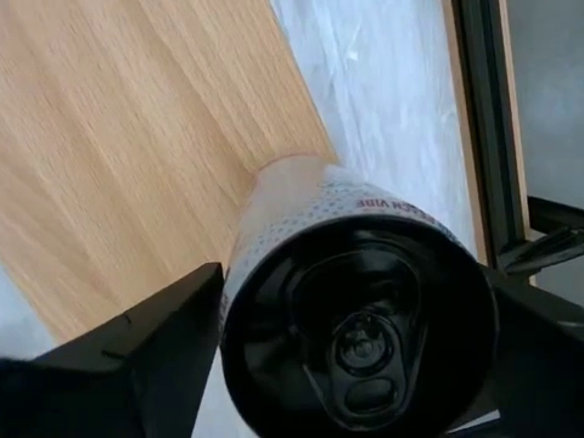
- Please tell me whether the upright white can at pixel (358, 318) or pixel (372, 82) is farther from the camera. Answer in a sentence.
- That's pixel (372, 82).
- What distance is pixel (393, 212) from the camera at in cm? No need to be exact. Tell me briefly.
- 7cm from the camera.
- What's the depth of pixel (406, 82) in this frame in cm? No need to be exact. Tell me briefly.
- About 26cm.
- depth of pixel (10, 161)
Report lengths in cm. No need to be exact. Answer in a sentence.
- It's roughly 21cm from the lens.
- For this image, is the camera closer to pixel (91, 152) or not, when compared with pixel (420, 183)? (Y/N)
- Y
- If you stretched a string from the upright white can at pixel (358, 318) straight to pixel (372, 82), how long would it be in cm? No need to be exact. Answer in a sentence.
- That's roughly 21cm.
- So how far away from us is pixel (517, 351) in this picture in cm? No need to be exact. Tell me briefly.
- Looks like 8cm.
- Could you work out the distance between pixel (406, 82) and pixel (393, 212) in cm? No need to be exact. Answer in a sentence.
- That's roughly 21cm.
